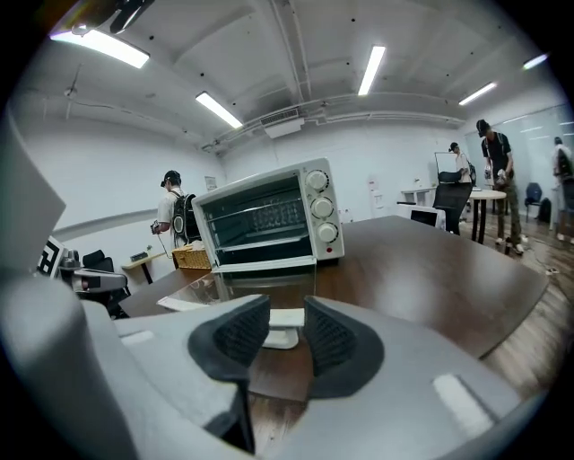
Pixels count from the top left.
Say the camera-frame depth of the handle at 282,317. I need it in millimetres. Approx. 153 millimetres
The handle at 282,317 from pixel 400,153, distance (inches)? Approx. 189 inches
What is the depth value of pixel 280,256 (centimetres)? Approx. 42 centimetres
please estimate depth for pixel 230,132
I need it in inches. Approx. 118 inches
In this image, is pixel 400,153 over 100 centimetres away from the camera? Yes
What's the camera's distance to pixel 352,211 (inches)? Approx. 139 inches
